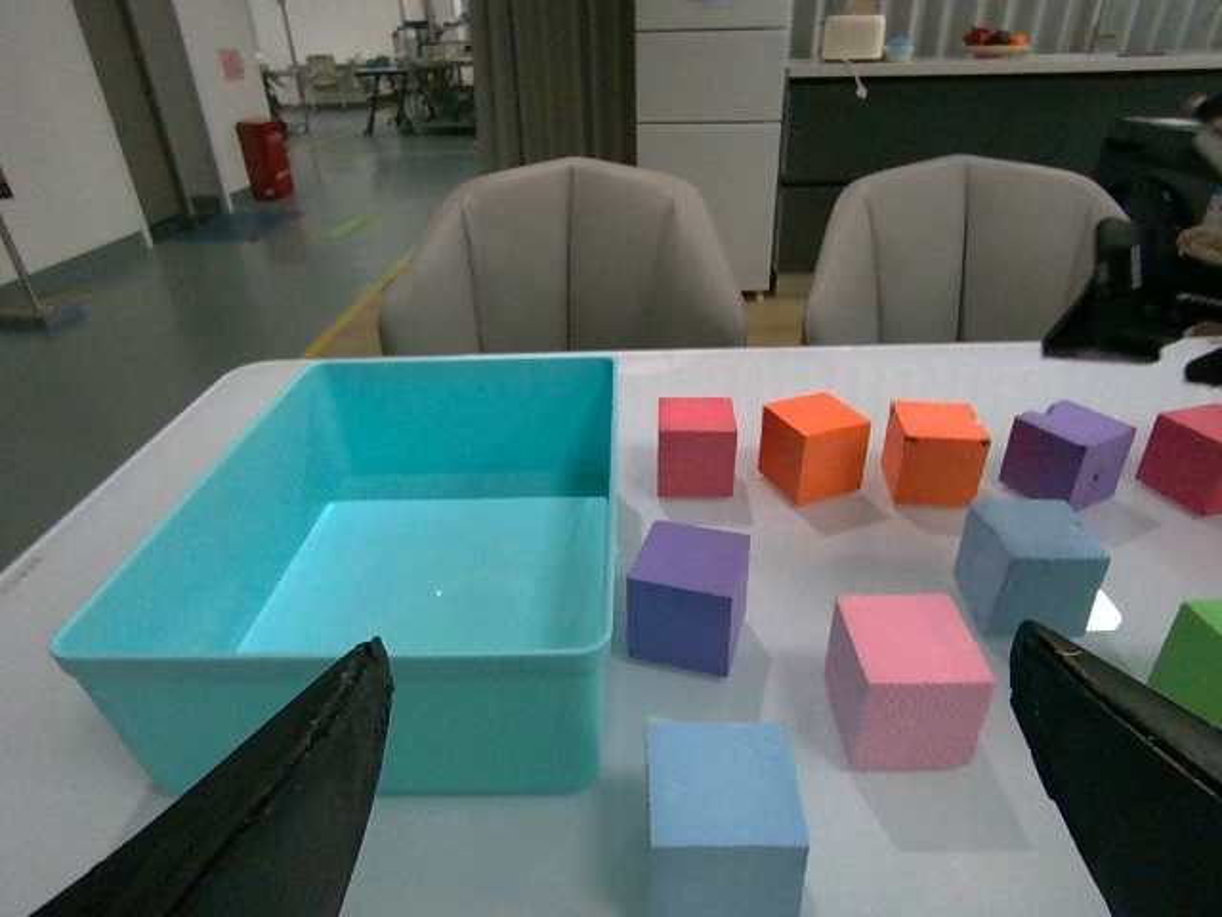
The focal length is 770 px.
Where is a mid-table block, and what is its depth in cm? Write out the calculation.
Location: (1030, 558)
Endpoints: (955, 563), (1104, 575)
Span in the image = √((1104 - 955)² + (575 - 563)²) = 149 px
Actual span ≈ 8.5 cm
Depth = focal length · actual span / span in the image = 770 · 8.5 / 149 = 43.9 cm
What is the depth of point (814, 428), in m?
0.565
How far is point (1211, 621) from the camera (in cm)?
37.3
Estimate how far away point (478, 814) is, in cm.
36.5
